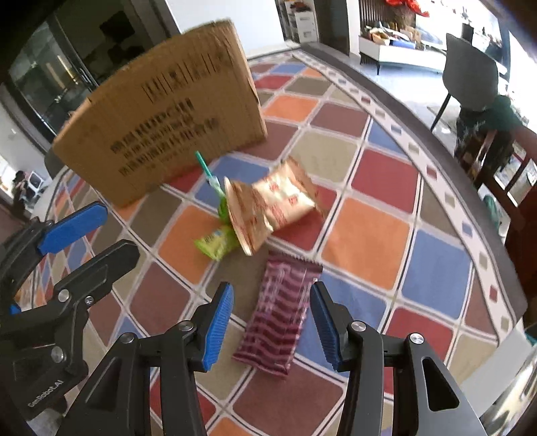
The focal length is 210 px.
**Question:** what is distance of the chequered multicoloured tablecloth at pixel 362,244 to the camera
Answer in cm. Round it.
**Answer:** It's about 16 cm away.

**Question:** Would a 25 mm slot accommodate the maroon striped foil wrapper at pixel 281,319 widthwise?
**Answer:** no

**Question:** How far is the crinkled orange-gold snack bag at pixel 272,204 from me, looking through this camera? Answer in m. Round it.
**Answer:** It's 0.15 m away.

